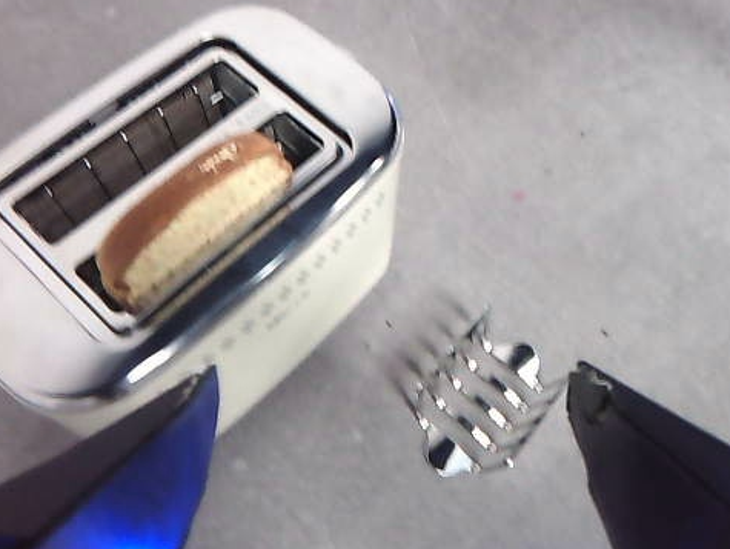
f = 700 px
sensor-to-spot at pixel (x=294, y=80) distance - 401mm
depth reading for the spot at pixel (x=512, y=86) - 622mm
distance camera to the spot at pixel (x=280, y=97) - 397mm
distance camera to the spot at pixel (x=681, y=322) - 531mm
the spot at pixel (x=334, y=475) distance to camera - 483mm
